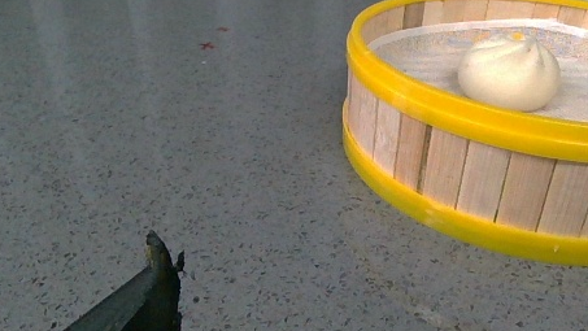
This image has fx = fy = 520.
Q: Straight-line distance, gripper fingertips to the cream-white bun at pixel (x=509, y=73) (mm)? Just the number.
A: 207
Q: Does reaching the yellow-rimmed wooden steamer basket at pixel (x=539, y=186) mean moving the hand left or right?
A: right
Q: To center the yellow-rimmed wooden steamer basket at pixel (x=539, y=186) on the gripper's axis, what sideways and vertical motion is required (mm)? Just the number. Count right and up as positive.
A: 69, -44
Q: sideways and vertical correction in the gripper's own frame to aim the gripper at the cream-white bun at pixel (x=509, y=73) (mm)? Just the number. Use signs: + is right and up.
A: 80, -29
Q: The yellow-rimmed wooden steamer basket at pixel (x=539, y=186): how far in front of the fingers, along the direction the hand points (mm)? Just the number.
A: 98
